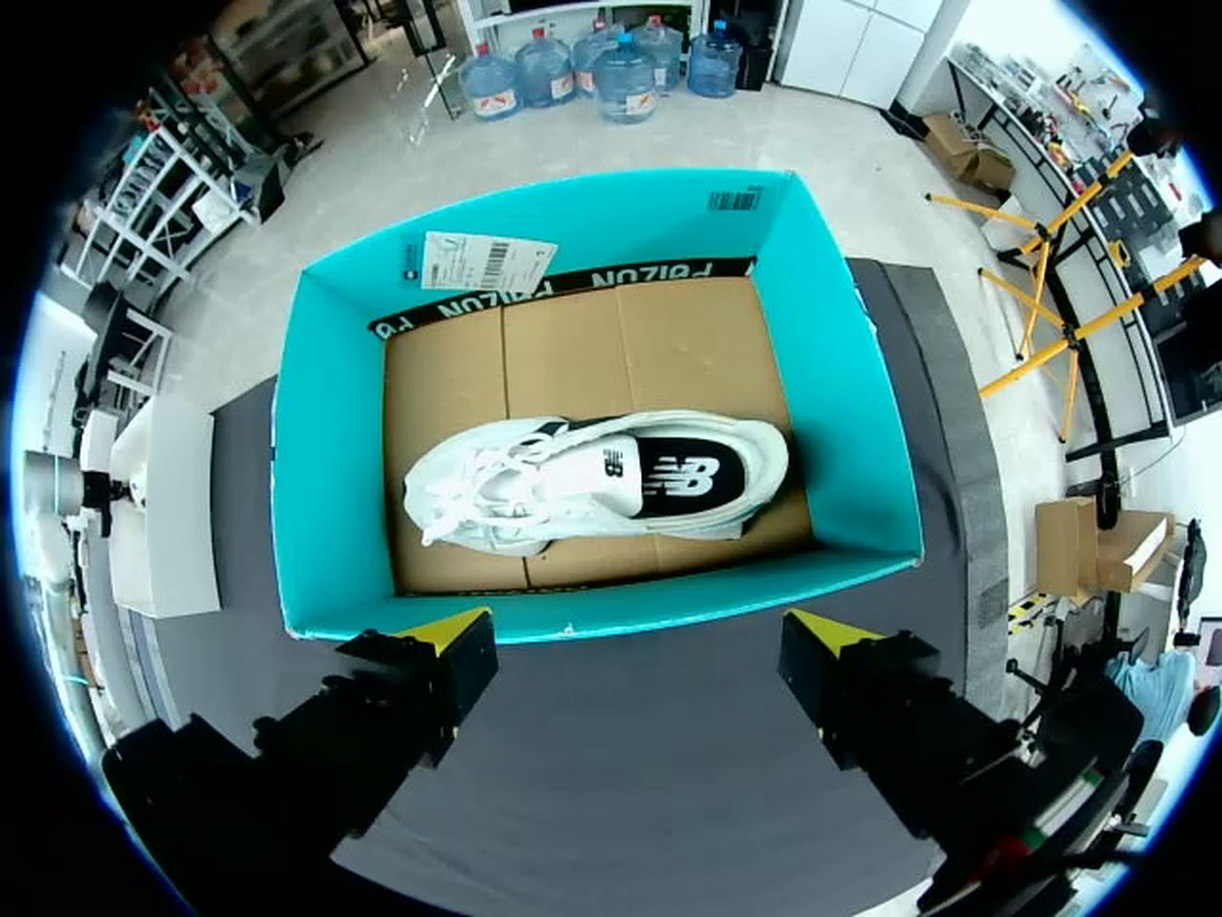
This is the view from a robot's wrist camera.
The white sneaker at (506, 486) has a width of three inches.
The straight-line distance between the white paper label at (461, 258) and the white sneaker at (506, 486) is eight inches.
